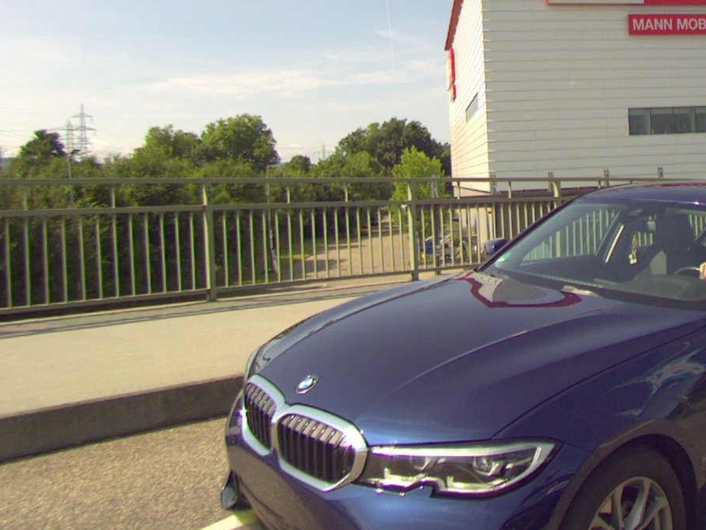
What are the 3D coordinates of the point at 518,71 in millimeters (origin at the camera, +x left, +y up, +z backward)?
(-14560, 16196, -65656)

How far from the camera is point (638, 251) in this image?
464 cm

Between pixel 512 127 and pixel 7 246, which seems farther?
pixel 512 127

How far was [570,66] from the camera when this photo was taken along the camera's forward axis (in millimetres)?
65812

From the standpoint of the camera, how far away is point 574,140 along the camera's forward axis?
66435mm

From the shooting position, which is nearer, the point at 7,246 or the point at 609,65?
the point at 7,246

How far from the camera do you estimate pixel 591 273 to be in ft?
14.8

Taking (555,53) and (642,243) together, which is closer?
(642,243)

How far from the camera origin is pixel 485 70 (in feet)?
215

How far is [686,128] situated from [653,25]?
9691 mm

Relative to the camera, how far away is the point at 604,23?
65.5m

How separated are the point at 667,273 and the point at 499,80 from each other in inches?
2520

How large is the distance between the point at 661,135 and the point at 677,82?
4.93 meters

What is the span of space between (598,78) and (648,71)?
4.78m

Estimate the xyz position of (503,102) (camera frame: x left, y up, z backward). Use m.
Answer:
(-13.22, 13.50, -65.90)

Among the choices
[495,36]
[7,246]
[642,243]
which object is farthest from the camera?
[495,36]

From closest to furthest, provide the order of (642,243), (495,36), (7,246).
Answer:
(642,243) < (7,246) < (495,36)

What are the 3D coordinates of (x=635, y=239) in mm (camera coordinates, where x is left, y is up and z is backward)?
(-1746, 133, -4601)

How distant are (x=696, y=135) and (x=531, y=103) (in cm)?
1598

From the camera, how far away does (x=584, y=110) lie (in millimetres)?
66233

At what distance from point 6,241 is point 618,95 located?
5318 cm

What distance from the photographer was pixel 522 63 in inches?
2585

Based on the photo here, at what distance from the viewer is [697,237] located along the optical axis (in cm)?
440
